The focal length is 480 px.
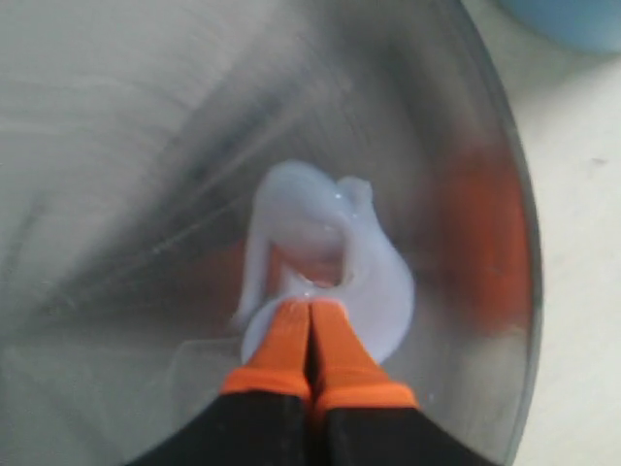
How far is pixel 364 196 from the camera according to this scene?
0.376 feet

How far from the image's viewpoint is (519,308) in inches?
5.01

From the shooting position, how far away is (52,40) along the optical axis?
0.095 m

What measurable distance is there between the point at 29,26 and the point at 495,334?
0.128 m

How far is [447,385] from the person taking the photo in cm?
12.8

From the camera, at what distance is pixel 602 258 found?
13.3 centimetres

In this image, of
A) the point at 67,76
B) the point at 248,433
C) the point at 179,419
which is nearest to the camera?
the point at 248,433

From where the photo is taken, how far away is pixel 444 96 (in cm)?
10.9

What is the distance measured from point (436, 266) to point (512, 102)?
0.045 metres

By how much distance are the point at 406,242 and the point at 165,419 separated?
74 millimetres

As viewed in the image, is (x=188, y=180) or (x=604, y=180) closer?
(x=188, y=180)

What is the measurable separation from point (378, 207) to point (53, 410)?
0.090 meters

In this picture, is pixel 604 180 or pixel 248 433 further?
pixel 604 180

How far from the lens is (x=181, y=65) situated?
0.101 metres

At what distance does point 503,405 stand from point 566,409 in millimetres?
25

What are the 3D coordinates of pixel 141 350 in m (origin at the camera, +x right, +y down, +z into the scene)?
(-0.039, 0.033, 0.114)

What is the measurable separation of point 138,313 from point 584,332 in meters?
0.121

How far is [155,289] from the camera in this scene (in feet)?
0.365

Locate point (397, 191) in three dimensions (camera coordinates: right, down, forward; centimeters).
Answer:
(2.2, -0.5, 11.6)

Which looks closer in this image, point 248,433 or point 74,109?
point 248,433

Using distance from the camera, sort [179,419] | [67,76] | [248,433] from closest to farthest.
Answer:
1. [248,433]
2. [67,76]
3. [179,419]

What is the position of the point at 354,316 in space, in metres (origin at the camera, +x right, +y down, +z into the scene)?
(0.012, 0.027, 0.120)

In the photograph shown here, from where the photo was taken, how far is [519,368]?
131 mm
